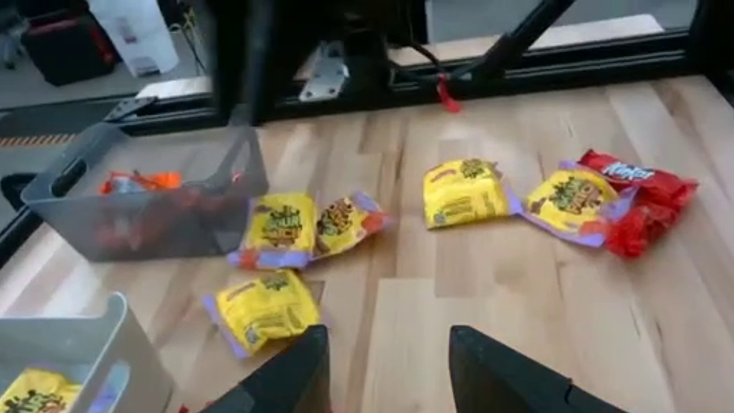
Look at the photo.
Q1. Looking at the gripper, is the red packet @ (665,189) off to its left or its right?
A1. right

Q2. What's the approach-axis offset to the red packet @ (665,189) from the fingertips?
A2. 0.253 m

